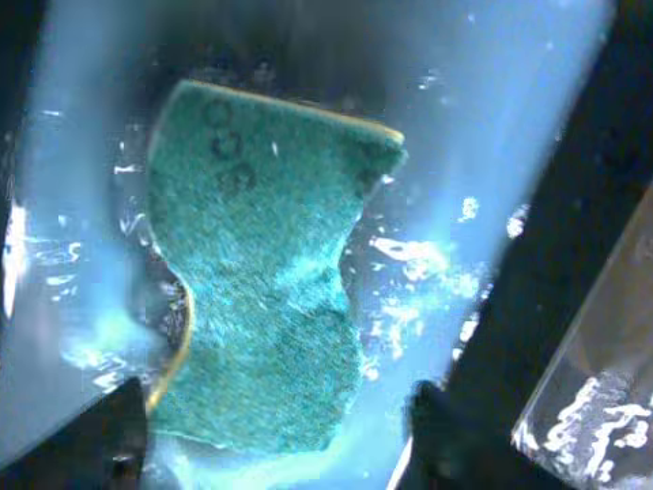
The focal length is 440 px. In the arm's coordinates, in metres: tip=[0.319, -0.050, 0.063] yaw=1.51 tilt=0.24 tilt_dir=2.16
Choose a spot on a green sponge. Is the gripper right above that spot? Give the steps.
Green sponge: pixel (268, 165)
Where the gripper would land: (249, 310)
Offset right in the picture ≈ 0.006 m
Offset up in the picture ≈ 0.045 m
Picture right, in the arm's axes = (cos(yaw), sin(yaw)) = (cos(1.51), sin(1.51)) = (0.061, 0.998)
Picture up, in the arm's axes = (-sin(yaw), cos(yaw)) = (-0.998, 0.061)
Move = offset right × picture right + offset up × picture up = 0.006 × (0.061, 0.998) + 0.045 × (-0.998, 0.061) = (-0.045, 0.009) m
New position = tip + move = (0.319, -0.050) + (-0.045, 0.009) = (0.274, -0.041) m
Length of the move = √((-0.045)² + 0.009²) = 0.046 m
Lined up (within 0.02 m)? 0.046 ≥ 0.02, so no
